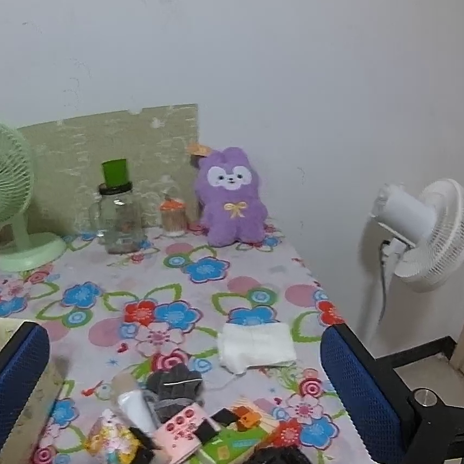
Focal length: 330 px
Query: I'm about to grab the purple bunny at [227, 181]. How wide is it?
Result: About 119 millimetres.
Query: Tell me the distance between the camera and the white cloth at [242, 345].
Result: It's roughly 358 millimetres from the lens.
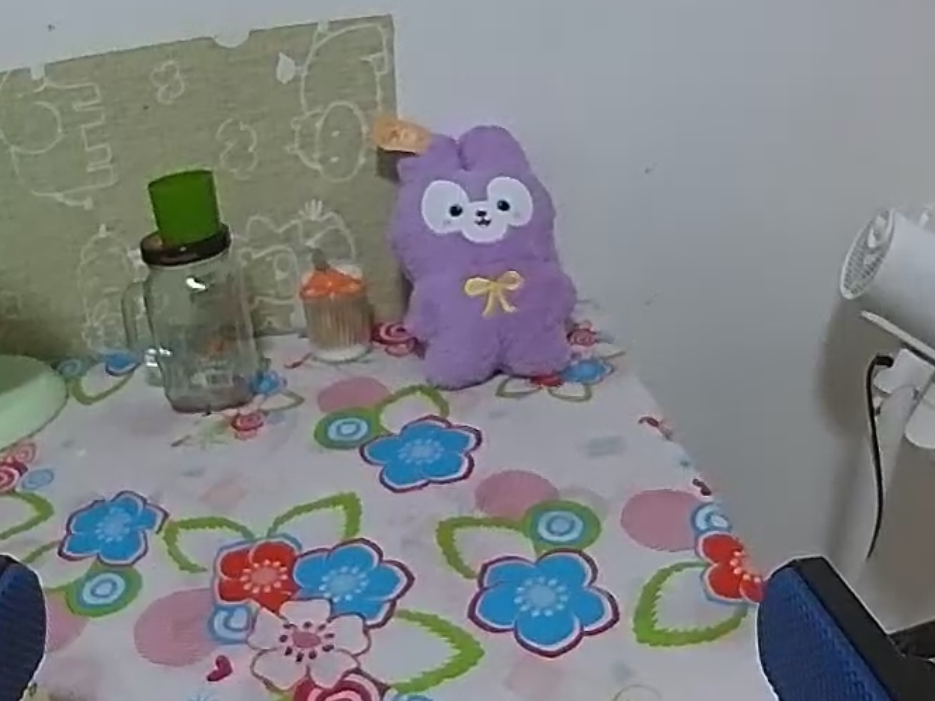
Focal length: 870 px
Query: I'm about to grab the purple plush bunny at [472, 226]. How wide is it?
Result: About 124 millimetres.
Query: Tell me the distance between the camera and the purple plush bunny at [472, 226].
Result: It's roughly 690 millimetres from the lens.
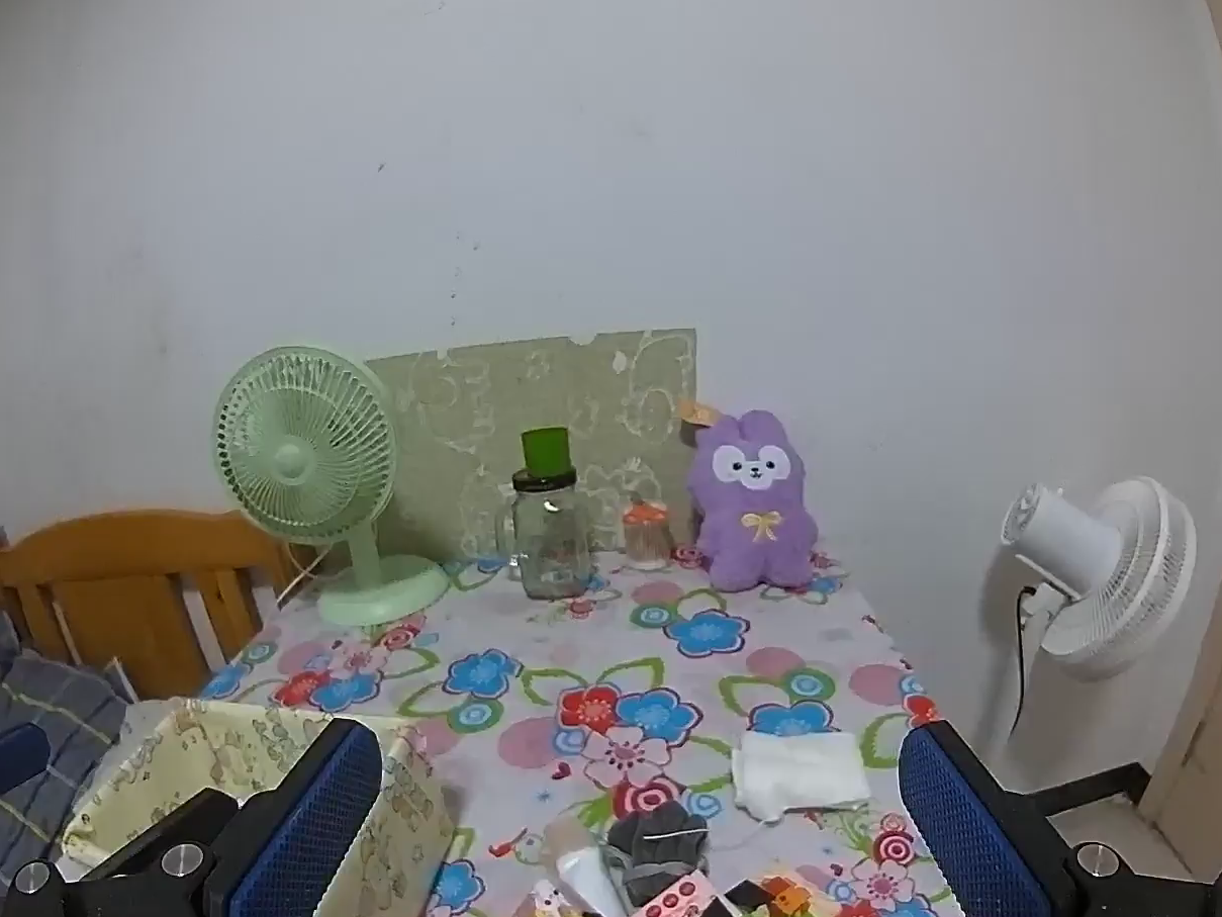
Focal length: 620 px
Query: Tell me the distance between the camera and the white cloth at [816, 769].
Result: It's roughly 378 millimetres from the lens.
